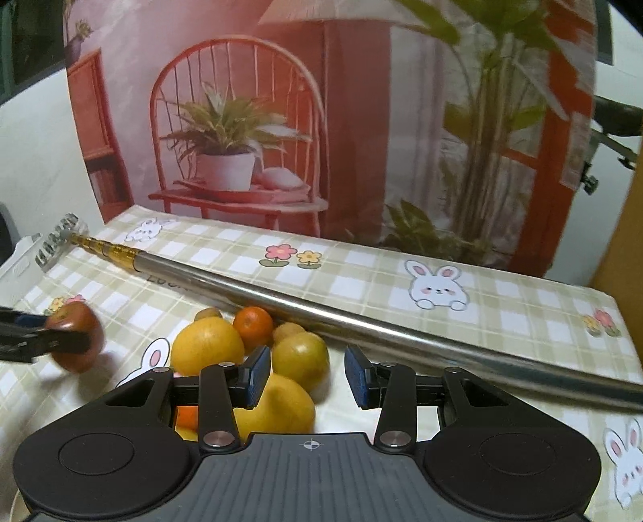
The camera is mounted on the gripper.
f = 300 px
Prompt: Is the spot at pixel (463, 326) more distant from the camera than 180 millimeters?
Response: Yes.

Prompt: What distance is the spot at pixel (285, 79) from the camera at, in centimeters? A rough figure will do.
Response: About 45 centimeters.

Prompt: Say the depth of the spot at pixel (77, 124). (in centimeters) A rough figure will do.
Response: Approximately 59 centimeters.

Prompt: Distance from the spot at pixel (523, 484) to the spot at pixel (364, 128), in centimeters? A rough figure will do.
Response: It's about 54 centimeters.

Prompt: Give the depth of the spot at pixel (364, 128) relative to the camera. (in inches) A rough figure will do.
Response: About 19 inches from the camera.

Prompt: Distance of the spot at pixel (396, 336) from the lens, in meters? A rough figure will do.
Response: About 0.25 meters from the camera.

